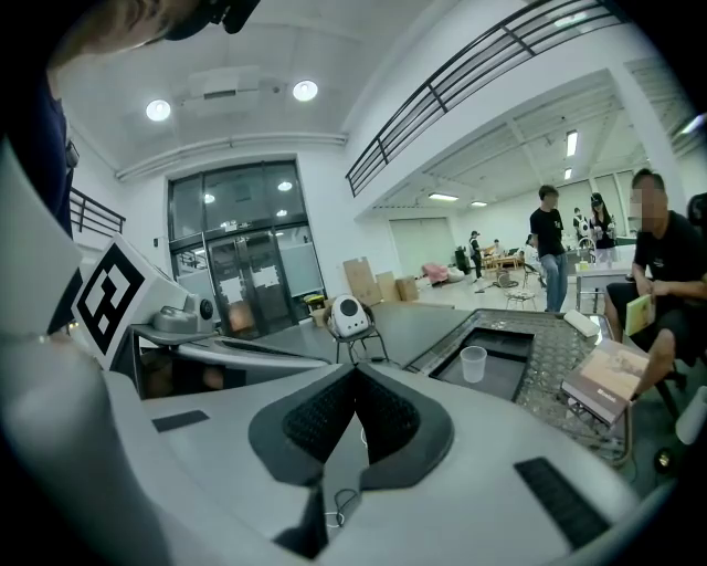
Please report the distance between the lens and the point at (320, 338). In meters, please.
2.75 m
Is the distance from the camera to the point at (447, 354) greater than the distance to the point at (228, 174)?
no
What's the front-to-back distance from the point at (380, 155) to the point at (464, 238), relative to the camera, in meters?
2.82 m
